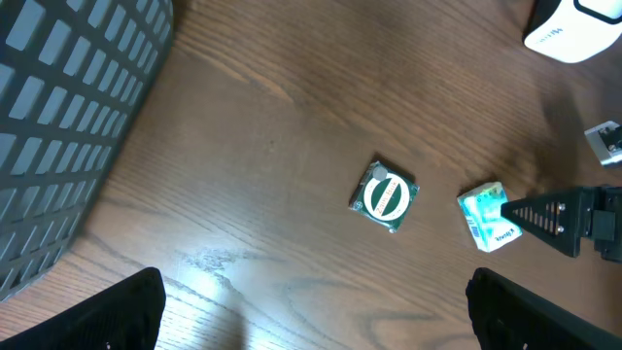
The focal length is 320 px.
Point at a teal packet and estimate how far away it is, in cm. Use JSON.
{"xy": [496, 231], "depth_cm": 38.9}
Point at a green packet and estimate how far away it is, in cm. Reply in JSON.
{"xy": [385, 193], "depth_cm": 37.7}
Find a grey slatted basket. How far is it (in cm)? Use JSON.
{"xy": [85, 48], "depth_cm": 21.0}
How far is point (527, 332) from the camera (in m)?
0.068
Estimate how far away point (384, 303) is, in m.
0.401
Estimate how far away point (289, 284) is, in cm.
38.7
